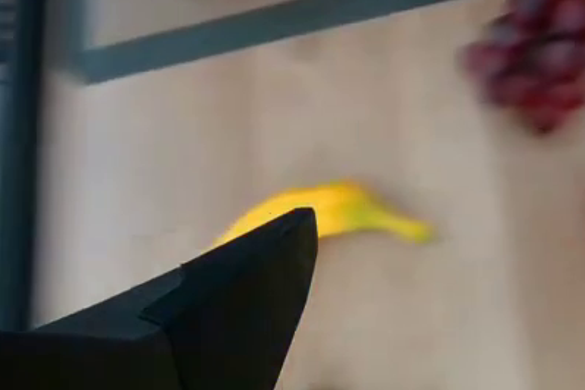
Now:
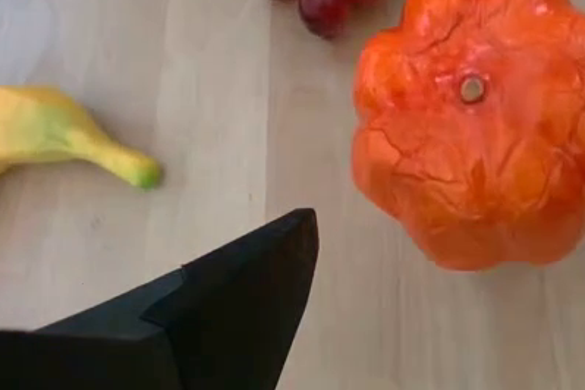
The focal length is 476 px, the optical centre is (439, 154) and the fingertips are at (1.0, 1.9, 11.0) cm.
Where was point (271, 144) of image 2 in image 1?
[506, 207]
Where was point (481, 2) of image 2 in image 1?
out of view
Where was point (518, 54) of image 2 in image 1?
out of view
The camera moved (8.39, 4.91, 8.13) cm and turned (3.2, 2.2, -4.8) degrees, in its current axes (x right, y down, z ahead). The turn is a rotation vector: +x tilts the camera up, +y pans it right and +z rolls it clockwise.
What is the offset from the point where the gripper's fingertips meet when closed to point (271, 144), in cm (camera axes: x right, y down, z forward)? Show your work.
Same point in image 1: (506, 207)
Lens distortion: small
Without the rotation = (506, 207) rotated by (-3.2, -2.2, 4.8) degrees = (482, 238)
Disparity in x = 482 - 271 = 211 px
Pixels from centre = 482 - 439 = 43 px
Depth = (focal length · move right - pixels from centre · move ahead) / disparity = (476 · 8.39 - 43 · 8.13) / 211 = (3993.64 - 349.59) / 211 = 3644.05 / 211 = 17.3 cm
Right of the camera = (x - centre x) · depth / focal length = (271 - 439) · 17.3 / 476 = -6.1 cm
Down from the camera = (y - centre y) · depth / focal length = (144 - 154) · 17.3 / 476 = -0.4 cm
From the fingertips = (right, down, depth) - fingertips = (-6.1, -0.4, 17.3) - (1.0, 1.9, 11.0) = (-7.1, -2.3, 6.3) cm
If I closed now, would that point be between the fingertips? no
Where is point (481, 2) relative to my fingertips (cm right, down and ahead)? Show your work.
Same point in image 1: out of view, so can't triangulate
Depth ≈ 11.5 cm
Right of the camera = (x - centre x) · depth / focal length = (481 - 439) · 11.5 / 476 = 1.0 cm
Down from the camera = (y - centre y) · depth / focal length = (2 - 154) · 11.5 / 476 = -3.7 cm
From the fingertips = (right, down, depth) - fingertips = (1.0, -3.7, 11.5) - (1.0, 1.9, 11.0) = (0.0, -5.6, 0.5) cm
If I closed now, would that point be between the fingertips? no
